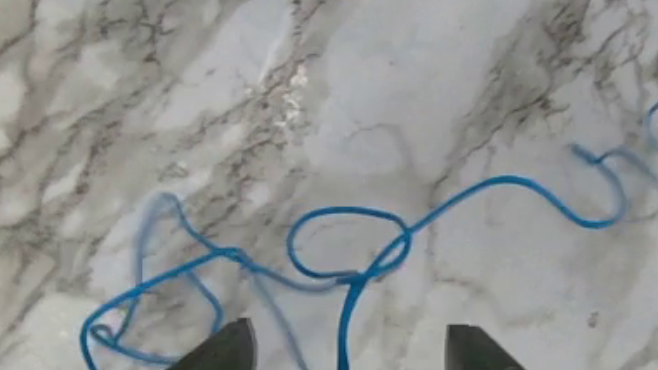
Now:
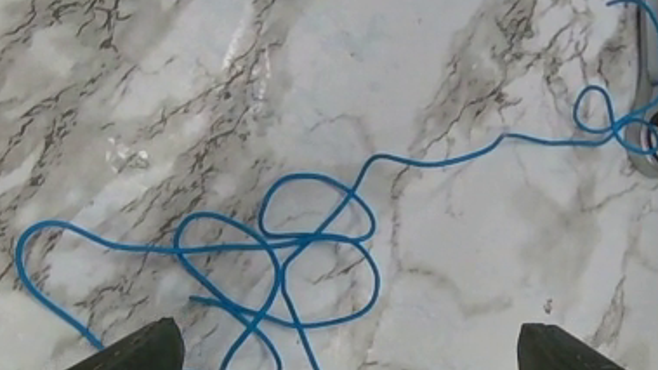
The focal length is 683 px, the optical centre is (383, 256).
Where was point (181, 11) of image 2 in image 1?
[222, 25]
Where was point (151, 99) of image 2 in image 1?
[191, 111]
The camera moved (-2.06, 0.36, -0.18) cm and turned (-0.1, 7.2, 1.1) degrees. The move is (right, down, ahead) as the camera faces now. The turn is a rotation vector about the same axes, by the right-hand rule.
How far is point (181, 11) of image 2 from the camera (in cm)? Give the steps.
Match in image 1: (222, 25)
Lens distortion: small
Corrected for the turn = (222, 25) rotated by (0.1, -7.2, -1.1) degrees = (123, 19)
Disparity in x = 123 - 181 = -58 px
Pixels from centre = 123 - 383 = -260 px
Depth = (focal length * move right - pixels from centre * move ahead) / disparity = (683 * (-2.06) - (-260) * (-0.18)) / (-58) = (-1406.98 - 46.8) / (-58) = -1453.78 / (-58) = 25.1 cm
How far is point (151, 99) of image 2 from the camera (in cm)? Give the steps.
Match in image 1: (191, 111)
Lens distortion: small
Corrected for the turn = (191, 111) rotated by (0.1, -7.2, -1.1) degrees = (91, 108)
Disparity in x = 91 - 151 = -60 px
Pixels from centre = 91 - 383 = -292 px
Depth = (focal length * move right - pixels from centre * move ahead) / disparity = (683 * (-2.06) - (-292) * (-0.18)) / (-60) = (-1406.98 - 52.56) / (-60) = -1459.54 / (-60) = 24.3 cm
